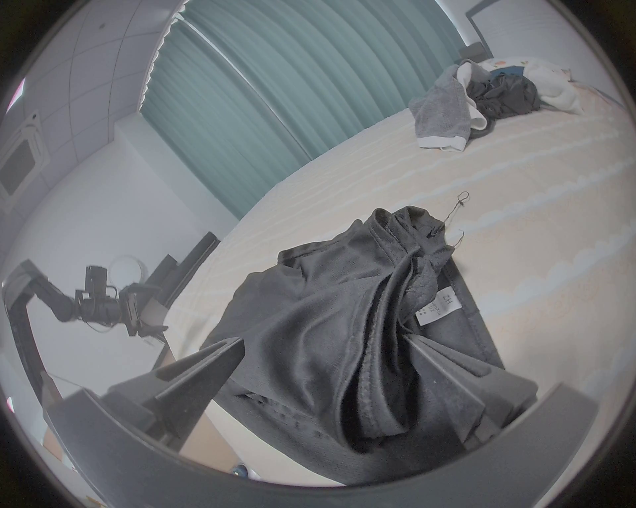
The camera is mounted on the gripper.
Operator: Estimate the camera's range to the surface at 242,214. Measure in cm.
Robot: 248.6 centimeters
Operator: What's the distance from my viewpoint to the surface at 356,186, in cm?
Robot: 33.4 centimeters
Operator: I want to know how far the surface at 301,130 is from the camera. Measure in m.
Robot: 1.398 meters
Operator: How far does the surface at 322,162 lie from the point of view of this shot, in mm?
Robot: 845 millimeters
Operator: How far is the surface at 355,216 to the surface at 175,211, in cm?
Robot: 272.8 centimeters
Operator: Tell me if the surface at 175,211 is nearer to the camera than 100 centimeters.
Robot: no
